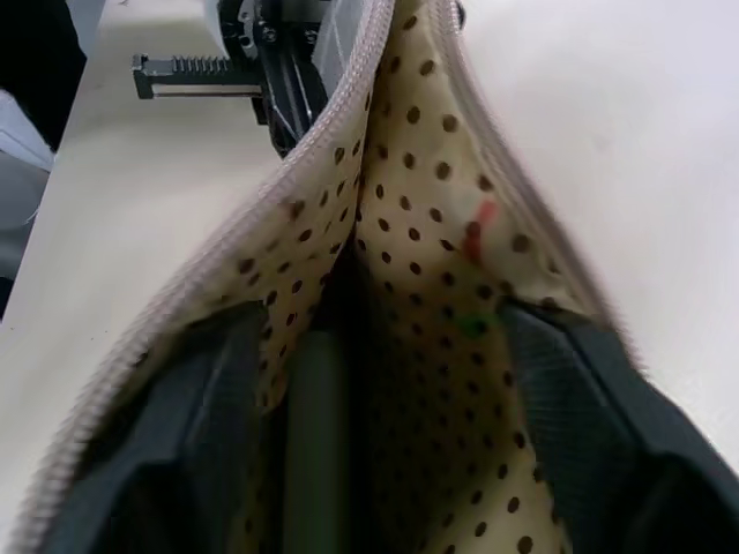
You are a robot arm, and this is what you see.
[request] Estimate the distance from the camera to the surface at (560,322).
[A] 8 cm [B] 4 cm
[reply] [A] 8 cm
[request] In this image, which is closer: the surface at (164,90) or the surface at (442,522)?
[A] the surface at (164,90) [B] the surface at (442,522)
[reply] [B] the surface at (442,522)
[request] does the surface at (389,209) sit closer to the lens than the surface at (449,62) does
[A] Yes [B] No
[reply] [B] No
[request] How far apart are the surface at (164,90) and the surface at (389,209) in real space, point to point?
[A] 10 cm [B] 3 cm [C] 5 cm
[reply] [A] 10 cm
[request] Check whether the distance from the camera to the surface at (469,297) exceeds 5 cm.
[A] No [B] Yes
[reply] [B] Yes
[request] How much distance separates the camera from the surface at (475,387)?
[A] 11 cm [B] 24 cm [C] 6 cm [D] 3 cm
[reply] [A] 11 cm
